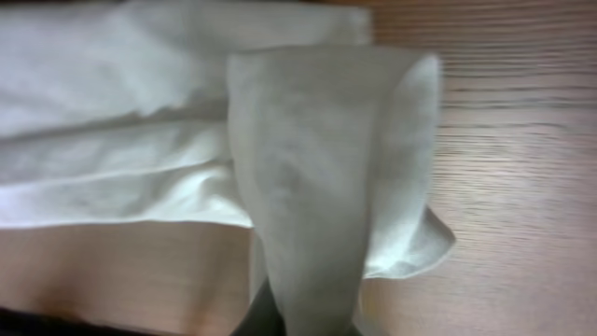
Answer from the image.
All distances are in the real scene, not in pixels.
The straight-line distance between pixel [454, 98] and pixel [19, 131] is 26.6 cm.
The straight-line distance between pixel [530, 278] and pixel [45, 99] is 33.7 cm.
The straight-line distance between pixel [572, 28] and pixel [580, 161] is 7.0 cm.
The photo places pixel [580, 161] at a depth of 15.1 cm.
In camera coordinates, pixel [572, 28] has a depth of 11.9 cm.
